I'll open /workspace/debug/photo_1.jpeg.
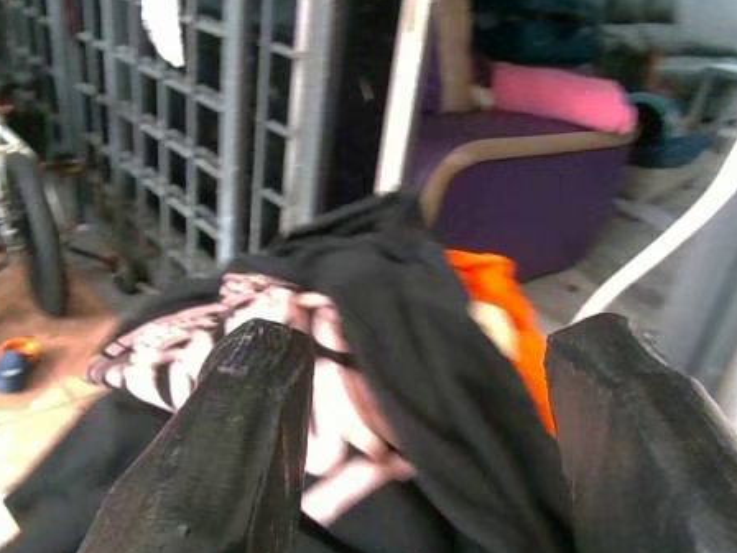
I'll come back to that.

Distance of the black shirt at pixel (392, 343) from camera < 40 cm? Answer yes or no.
Yes

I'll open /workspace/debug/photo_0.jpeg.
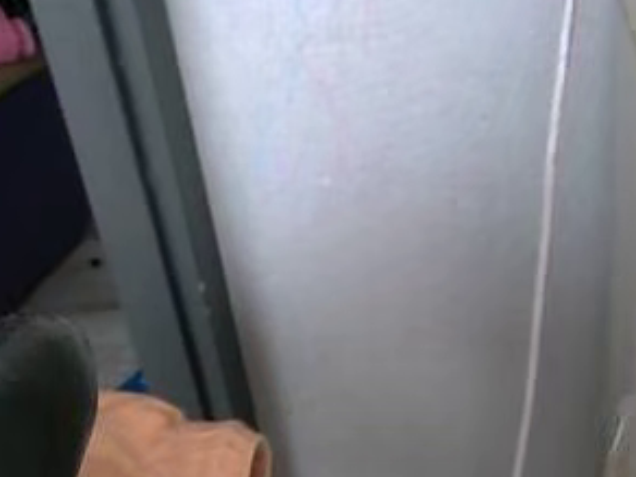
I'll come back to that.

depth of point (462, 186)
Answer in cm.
About 69.3 cm

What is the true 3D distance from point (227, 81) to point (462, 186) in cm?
About 19.8 cm

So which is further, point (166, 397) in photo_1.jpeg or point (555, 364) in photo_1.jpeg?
Point (166, 397) in photo_1.jpeg

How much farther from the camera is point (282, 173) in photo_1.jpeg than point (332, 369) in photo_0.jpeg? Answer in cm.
38.8 cm

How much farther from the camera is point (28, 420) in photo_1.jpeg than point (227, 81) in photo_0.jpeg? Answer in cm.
48.8 cm

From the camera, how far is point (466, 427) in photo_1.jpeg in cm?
About 24.0 cm

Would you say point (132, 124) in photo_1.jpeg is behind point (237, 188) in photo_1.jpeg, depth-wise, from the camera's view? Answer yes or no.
Yes

